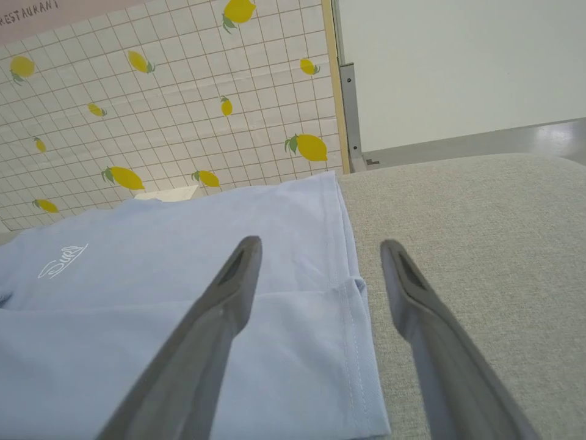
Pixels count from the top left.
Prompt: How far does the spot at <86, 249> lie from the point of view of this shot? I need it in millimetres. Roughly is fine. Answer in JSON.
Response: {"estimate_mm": 366}

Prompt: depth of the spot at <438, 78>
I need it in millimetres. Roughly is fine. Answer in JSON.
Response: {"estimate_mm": 907}

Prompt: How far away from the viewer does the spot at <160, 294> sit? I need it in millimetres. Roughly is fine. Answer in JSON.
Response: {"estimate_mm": 271}

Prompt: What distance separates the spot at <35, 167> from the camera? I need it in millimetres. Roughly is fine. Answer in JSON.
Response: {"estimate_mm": 976}

